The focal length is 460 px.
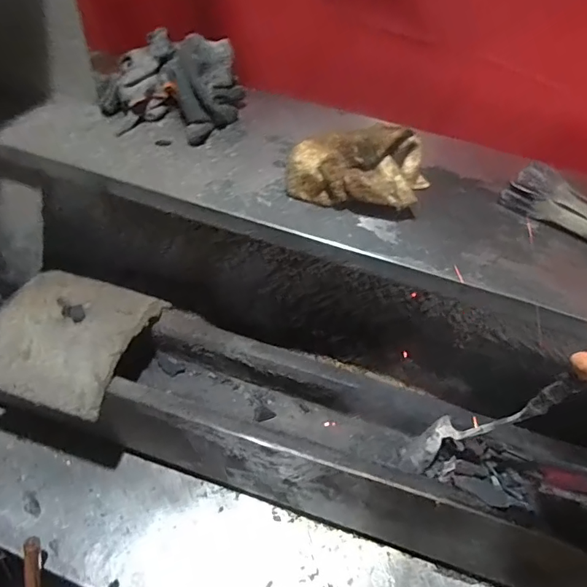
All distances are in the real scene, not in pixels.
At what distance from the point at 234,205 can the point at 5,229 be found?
397mm

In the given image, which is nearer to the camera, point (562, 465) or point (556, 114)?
point (562, 465)

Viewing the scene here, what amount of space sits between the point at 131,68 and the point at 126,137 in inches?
3.98

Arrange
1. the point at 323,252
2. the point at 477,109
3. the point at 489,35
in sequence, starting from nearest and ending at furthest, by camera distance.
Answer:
the point at 323,252, the point at 489,35, the point at 477,109

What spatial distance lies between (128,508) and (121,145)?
1.807 feet

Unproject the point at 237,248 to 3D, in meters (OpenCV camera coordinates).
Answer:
(-0.094, -0.075, 0.775)

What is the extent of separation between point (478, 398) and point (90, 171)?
698 millimetres

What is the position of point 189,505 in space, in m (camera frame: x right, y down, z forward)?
(-0.165, 0.335, 0.732)

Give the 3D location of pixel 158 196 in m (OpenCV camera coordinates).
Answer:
(-0.178, -0.128, 0.612)

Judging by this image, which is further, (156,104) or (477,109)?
(477,109)

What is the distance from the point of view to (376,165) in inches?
24.89

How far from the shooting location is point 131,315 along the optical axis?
68.5cm

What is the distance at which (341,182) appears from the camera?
23.09 inches

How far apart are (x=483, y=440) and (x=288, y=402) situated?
288 millimetres

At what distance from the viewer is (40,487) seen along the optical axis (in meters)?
0.723

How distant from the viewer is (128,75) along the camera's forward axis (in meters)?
0.682

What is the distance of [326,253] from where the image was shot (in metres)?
0.591

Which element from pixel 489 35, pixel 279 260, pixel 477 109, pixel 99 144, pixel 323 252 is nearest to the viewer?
pixel 323 252

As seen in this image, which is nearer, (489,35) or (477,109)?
(489,35)

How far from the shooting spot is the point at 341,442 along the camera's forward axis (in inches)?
27.32

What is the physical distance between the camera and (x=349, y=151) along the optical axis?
62.0 centimetres

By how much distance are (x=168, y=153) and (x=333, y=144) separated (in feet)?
0.783

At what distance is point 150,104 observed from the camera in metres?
0.707
